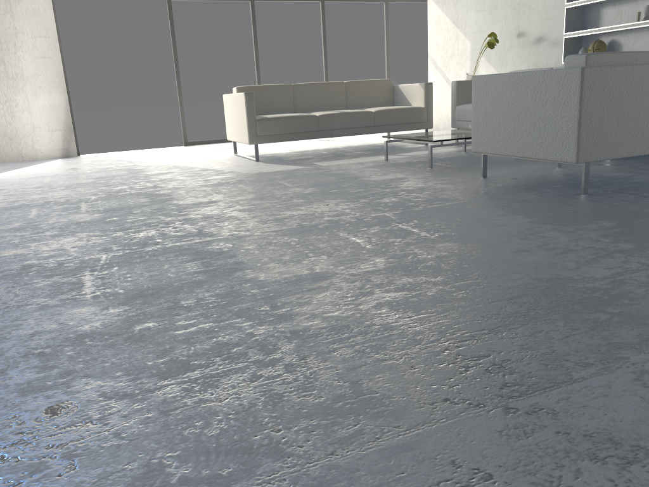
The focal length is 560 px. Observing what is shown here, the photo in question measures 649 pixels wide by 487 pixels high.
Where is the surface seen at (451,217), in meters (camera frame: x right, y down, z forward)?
(0.54, -0.11, 2.41)

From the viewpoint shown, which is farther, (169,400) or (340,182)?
(340,182)

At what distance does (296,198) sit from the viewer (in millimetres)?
3064

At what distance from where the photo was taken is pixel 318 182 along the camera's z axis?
355 cm

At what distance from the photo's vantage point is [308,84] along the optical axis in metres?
5.56

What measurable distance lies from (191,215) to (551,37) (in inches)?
162

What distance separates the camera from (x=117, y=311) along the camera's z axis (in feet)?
5.01

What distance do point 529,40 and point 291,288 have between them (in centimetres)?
485

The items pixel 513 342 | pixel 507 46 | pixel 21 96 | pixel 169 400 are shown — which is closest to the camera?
pixel 169 400

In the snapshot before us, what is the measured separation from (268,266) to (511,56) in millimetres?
4814

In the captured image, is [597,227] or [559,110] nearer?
[597,227]

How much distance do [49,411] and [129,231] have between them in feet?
5.01

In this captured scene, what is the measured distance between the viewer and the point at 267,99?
5427 mm

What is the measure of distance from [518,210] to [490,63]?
4.08 meters

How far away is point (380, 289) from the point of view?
1581 mm

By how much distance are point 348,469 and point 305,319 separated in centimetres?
59

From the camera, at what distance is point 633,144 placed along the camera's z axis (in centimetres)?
275

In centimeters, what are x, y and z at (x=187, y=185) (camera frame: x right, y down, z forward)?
(-92, -39, 376)

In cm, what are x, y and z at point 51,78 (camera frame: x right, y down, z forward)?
(-303, -183, 623)

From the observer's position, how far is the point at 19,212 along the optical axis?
3.10 meters

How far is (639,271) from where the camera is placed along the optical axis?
161cm

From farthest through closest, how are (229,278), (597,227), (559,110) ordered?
(559,110) > (597,227) > (229,278)

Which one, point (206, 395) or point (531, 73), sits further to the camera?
point (531, 73)
